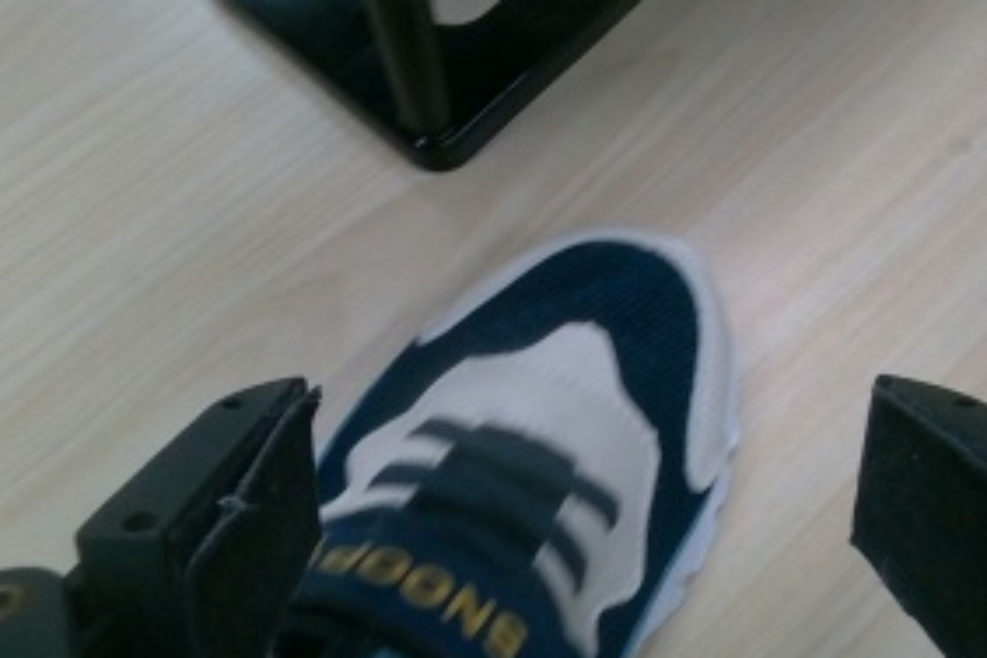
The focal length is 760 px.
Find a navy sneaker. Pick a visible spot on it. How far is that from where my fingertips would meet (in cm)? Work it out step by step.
Where the fingertips would meet: at (580, 425), depth ≈ 11.4 cm
Navy sneaker: at (526, 456), depth ≈ 17.8 cm
Forward = object depth - fingertip depth = 17.8 - 11.4 = 6.4 cm
Right of the fingertips ≈ -0.7 cm
Down from the fingertips ≈ 1.2 cm
Distance = √(forward² + right² + down²) = √(6.4² + (-0.7)² + 1.2²) = 6.5 cm
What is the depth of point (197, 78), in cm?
25.6
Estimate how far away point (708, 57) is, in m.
0.25
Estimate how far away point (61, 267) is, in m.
0.24
